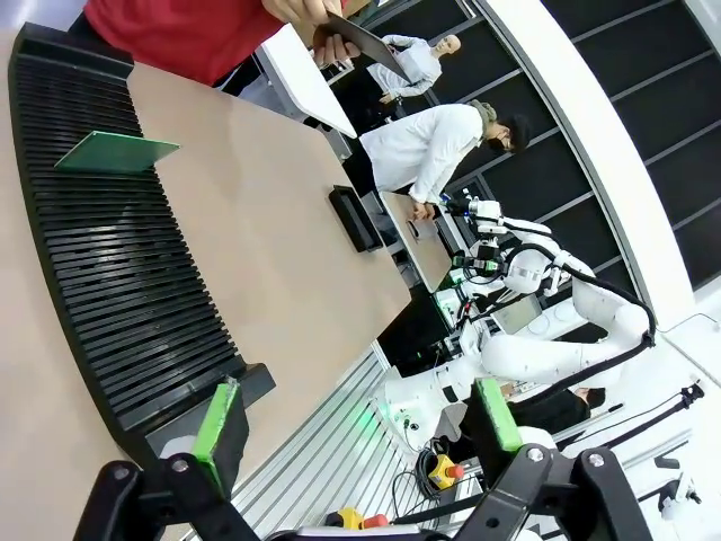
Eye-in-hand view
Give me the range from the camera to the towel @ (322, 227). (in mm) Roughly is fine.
Not in this picture
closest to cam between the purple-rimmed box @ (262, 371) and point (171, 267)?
Purple-rimmed box not found
